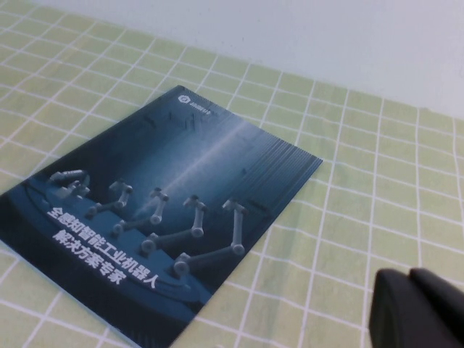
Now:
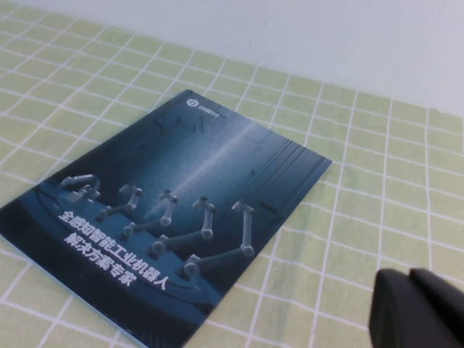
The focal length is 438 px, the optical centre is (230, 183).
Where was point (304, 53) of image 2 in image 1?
[296, 50]
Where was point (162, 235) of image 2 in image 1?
[152, 234]
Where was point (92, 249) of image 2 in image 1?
[81, 247]
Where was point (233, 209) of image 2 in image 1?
[223, 207]
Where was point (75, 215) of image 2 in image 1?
[64, 212]
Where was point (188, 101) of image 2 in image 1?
[180, 98]
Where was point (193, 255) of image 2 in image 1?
[183, 253]
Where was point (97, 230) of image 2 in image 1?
[86, 227]
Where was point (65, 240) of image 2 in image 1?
[54, 237]
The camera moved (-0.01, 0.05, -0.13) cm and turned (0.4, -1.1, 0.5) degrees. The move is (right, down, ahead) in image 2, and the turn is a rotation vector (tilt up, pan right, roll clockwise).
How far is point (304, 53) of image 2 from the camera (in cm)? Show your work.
In image 1: (296, 50)
Lens distortion: small
Without the rotation = (296, 50) rotated by (-0.4, 1.1, -0.5) degrees = (303, 52)
Parallax in x = 303 − 304 = -1 px, too small to triangulate
Estimated depth ≈ 60.5 cm
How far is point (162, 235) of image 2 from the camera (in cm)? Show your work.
In image 1: (152, 234)
Lens distortion: small
Without the rotation = (152, 234) rotated by (-0.4, 1.1, -0.5) degrees = (161, 238)
Parallax in y = 238 − 235 = 3 px, too small to triangulate
Estimated depth ≈ 40.1 cm
